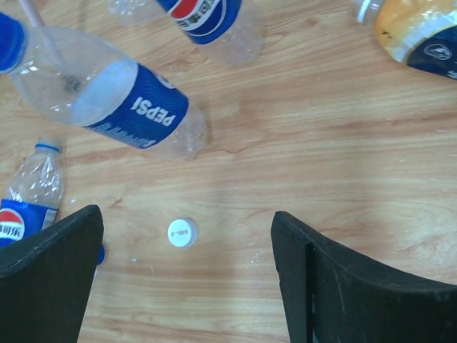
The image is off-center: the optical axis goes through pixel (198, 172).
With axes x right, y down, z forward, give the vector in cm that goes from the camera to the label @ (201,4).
0.2, -13.1, 26.6
